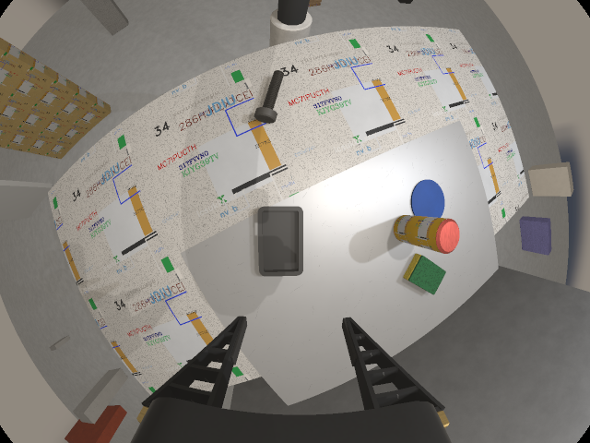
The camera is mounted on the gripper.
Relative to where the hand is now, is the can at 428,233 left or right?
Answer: right
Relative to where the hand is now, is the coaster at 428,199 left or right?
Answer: right
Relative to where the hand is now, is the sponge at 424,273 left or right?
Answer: right
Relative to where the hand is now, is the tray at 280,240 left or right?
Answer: left
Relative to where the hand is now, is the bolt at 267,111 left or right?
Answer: left
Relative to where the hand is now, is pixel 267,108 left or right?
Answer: left
